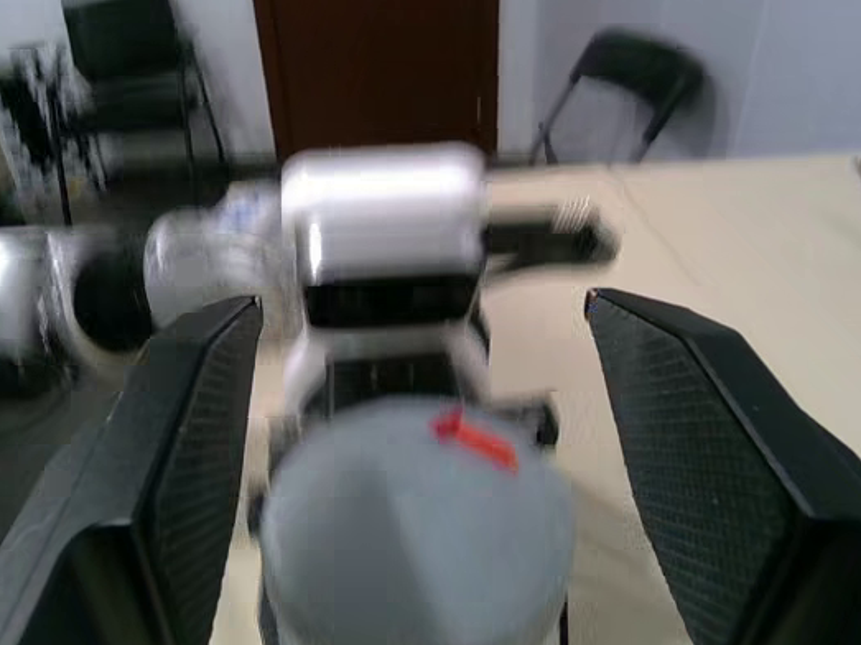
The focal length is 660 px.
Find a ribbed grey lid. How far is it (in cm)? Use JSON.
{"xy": [407, 543], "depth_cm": 9.4}
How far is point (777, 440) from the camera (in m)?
0.06
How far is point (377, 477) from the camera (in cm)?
10.4
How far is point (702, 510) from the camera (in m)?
0.07
